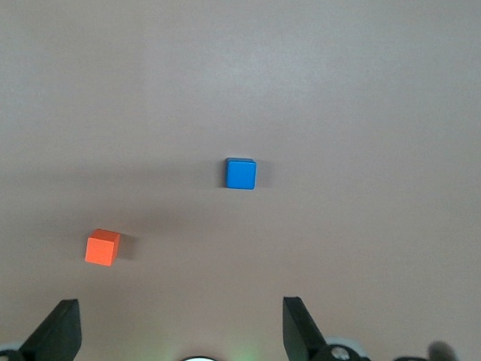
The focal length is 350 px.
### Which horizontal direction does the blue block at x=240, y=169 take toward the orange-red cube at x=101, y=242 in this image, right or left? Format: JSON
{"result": "left"}

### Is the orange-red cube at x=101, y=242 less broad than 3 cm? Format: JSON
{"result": false}

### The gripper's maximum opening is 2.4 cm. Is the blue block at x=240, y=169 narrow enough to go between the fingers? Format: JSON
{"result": false}

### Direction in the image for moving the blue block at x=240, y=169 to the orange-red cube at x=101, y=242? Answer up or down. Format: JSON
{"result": "down"}

